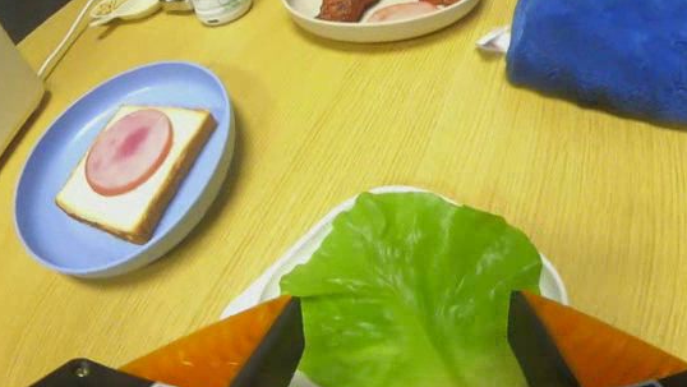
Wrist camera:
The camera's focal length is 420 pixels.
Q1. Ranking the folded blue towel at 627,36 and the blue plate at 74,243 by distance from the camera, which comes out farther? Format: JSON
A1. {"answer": "blue plate"}

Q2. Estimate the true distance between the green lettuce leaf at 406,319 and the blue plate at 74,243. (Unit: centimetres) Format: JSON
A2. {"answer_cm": 23.0}

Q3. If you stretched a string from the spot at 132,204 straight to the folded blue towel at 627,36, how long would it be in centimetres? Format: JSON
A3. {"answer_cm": 34.6}

